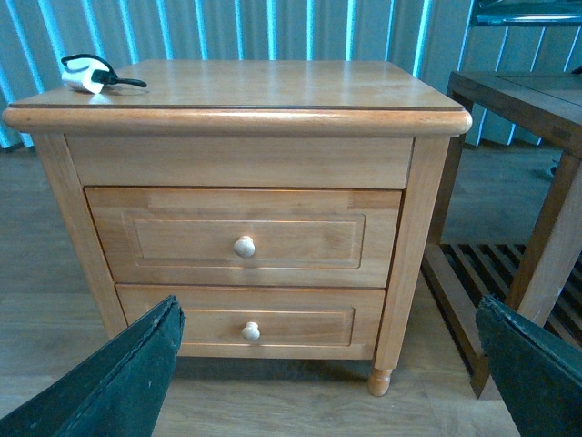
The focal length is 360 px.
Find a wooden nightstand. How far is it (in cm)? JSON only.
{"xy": [261, 191], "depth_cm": 41.8}
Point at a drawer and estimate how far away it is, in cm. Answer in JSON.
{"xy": [162, 236], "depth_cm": 44.9}
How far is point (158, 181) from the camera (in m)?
0.412
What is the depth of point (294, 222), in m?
0.441
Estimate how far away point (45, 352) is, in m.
0.722
